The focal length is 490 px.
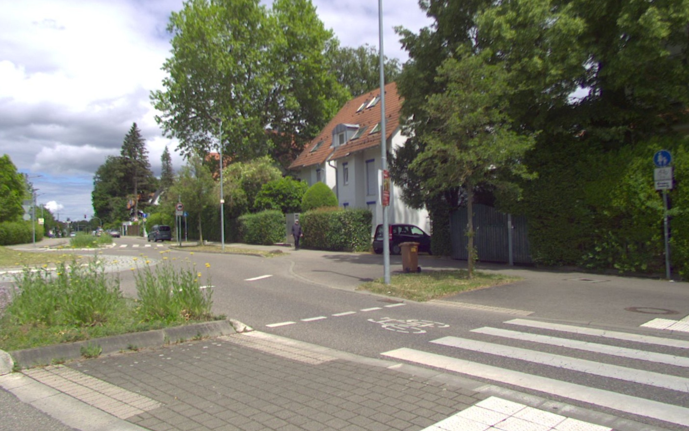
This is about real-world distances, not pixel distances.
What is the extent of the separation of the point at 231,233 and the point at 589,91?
3051 cm

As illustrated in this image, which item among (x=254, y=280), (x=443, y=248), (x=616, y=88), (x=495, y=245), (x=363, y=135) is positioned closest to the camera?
(x=254, y=280)

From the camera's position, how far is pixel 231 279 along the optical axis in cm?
1384

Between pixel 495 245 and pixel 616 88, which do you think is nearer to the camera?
pixel 616 88

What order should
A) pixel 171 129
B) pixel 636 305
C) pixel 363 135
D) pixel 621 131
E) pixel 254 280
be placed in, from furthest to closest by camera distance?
pixel 171 129 > pixel 363 135 > pixel 621 131 > pixel 254 280 > pixel 636 305

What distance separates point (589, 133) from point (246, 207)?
89.7 feet

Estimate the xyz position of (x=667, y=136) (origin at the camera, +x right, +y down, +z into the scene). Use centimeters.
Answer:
(979, -234, 1598)

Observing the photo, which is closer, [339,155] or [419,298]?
[419,298]

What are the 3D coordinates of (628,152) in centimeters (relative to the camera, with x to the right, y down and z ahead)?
(765, -165, 1412)

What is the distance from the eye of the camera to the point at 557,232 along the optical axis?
15.6 meters

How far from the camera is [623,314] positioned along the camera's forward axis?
27.2ft

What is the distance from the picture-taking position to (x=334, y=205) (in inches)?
1155

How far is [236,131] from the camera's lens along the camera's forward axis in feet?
156

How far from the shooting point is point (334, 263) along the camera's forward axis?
19677 mm

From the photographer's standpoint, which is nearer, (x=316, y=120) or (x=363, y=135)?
(x=363, y=135)

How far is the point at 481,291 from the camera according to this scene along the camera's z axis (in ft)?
36.1

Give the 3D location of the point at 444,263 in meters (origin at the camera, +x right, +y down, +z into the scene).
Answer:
(3.61, 1.71, 18.30)

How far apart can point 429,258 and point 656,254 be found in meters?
8.95

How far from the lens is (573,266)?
15.5 meters

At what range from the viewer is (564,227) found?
1541 centimetres

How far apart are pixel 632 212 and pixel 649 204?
1.71ft

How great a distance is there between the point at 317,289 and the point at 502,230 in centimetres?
865

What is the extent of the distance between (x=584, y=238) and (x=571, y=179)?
5.51 feet
